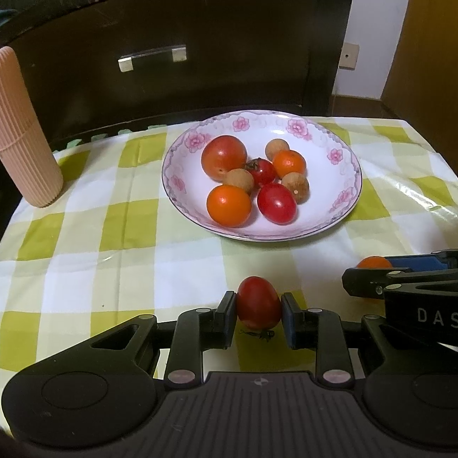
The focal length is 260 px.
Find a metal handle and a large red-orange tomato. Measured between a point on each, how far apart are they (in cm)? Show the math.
Metal handle: at (152, 58), depth: about 26.0 cm
Large red-orange tomato: at (223, 156), depth: about 22.4 cm
Difference across the image: about 19.2 cm
Depth difference = 26.0 - 22.4 = 3.6 cm
Total distance = sqrt(difference across the image^2 + depth difference^2) = sqrt(19.2^2 + 3.6^2) = 19.5 cm
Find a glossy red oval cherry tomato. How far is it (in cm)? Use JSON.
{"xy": [258, 302], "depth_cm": 14.2}
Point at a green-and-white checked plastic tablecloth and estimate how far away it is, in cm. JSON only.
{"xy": [96, 246], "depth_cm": 20.7}
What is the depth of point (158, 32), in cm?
24.4
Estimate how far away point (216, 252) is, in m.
0.214
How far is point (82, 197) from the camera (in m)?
0.240
